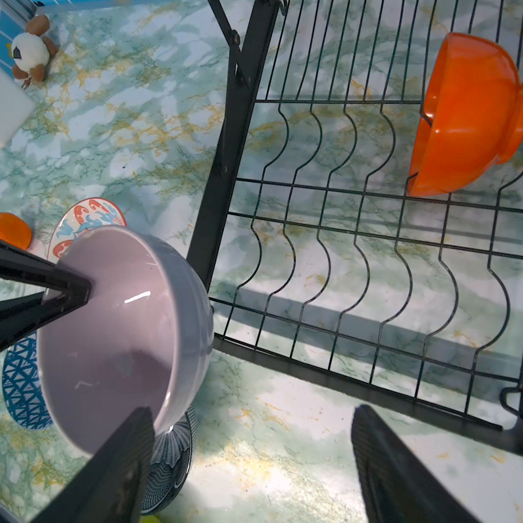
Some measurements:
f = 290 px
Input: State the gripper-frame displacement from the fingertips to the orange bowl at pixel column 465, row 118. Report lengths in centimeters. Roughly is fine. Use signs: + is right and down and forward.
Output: (+14, -8, +15)
